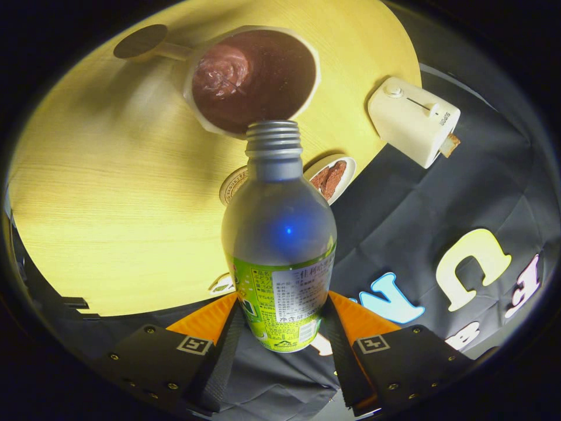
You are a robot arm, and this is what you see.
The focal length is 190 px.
Pick the farther one: the round coaster at column 233, row 184 or the small white dish at column 332, row 177.
[a] the small white dish
[b] the round coaster
Answer: [a] the small white dish
Tell me the distance from the viewpoint to the silver metal bottle at column 279, row 234.
[a] 7.8 cm
[b] 16.6 cm
[c] 35.4 cm
[d] 75.6 cm
Answer: [a] 7.8 cm
Compute the depth of the white toaster at column 413, row 120 in camera coordinates.
[a] 47.5 cm
[b] 24.0 cm
Answer: [b] 24.0 cm
